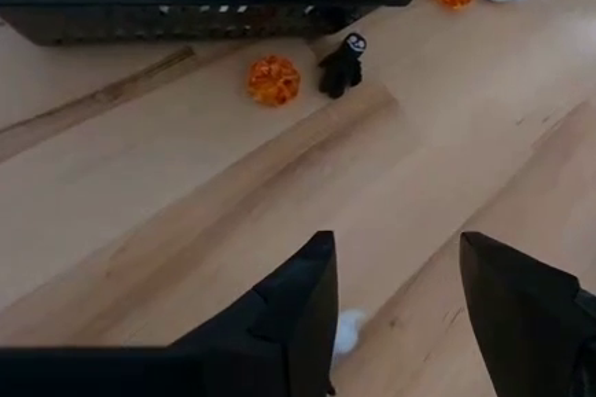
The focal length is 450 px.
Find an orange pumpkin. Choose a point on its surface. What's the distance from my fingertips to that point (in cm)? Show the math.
Where the fingertips would meet: pixel (407, 250), depth ≈ 11.0 cm
Orange pumpkin: pixel (275, 78), depth ≈ 20.2 cm
Forward = object depth − fingertip depth = 20.2 − 11.0 = 9.2 cm
Right of the fingertips ≈ -5.1 cm
Down from the fingertips ≈ -6.2 cm
Straight-line distance = √(forward² + right² + down²) = √(9.2² + (-5.1)² + (-6.2)²) = 12.2 cm
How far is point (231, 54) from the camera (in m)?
0.204
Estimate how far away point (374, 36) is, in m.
0.242
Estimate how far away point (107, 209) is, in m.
0.168
